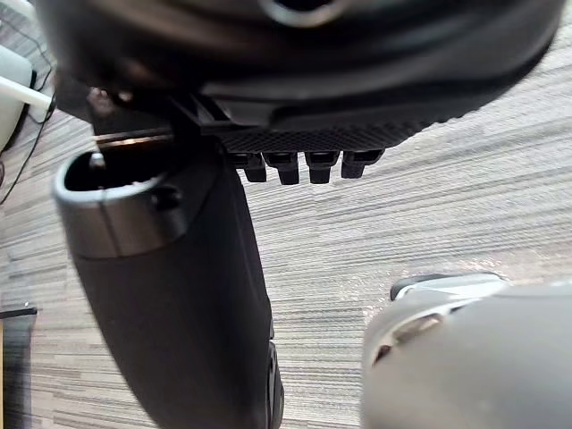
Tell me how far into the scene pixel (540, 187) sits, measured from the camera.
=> 463 millimetres, roughly.
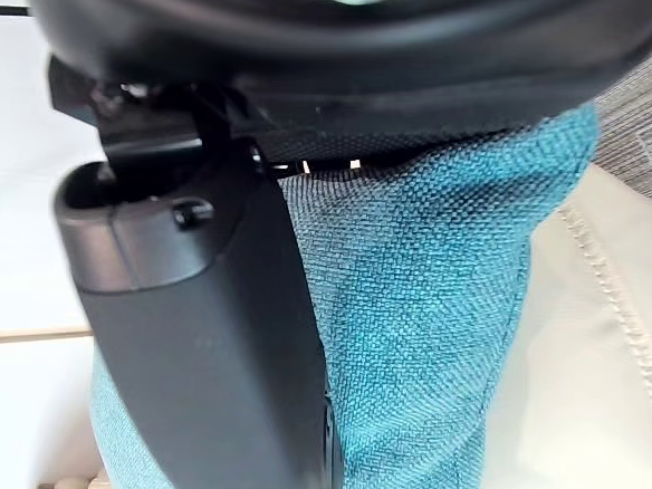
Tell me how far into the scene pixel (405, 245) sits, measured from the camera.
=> 85 millimetres, roughly.
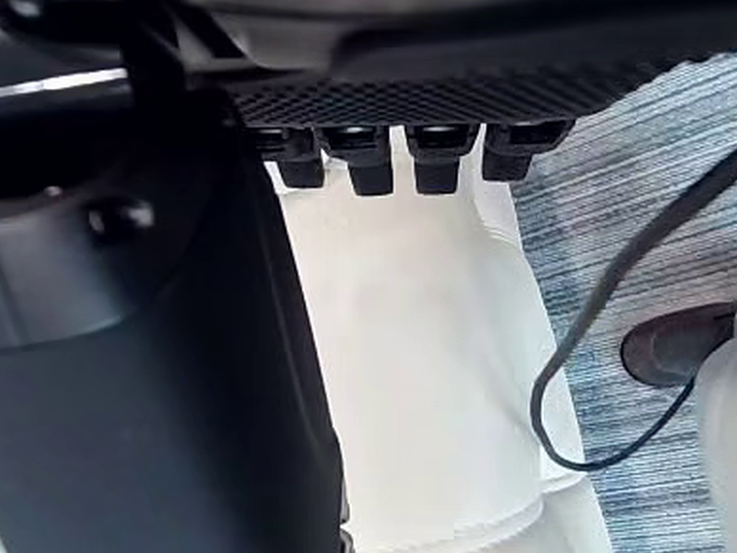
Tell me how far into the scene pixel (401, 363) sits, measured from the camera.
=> 268 millimetres, roughly.
